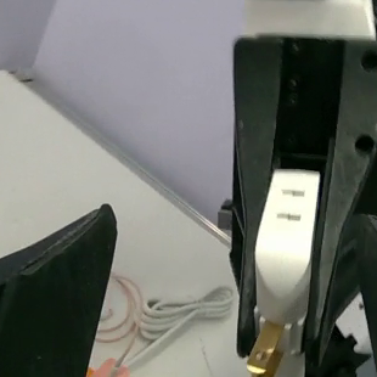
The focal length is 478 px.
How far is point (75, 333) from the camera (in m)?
0.117
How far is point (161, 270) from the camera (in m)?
0.709
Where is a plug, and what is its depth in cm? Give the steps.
Pixel: (287, 237)
Edges: (255, 282), (308, 286)
Span in the image = sqrt((308 - 255)^2 + (286 - 282)^2) = 53 px
True span ≈ 1.6 cm
Depth = focal length * true span / span in the image = 478 * 1.6 / 53 = 14.4 cm
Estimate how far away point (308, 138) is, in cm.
20.7
